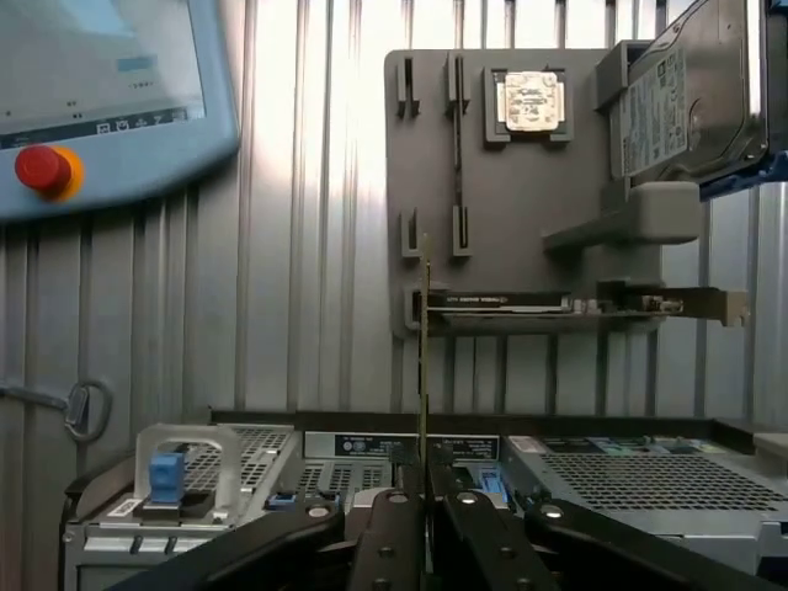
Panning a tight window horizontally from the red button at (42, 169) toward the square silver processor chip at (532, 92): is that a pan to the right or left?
right
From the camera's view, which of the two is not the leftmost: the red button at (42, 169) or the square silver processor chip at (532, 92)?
the square silver processor chip
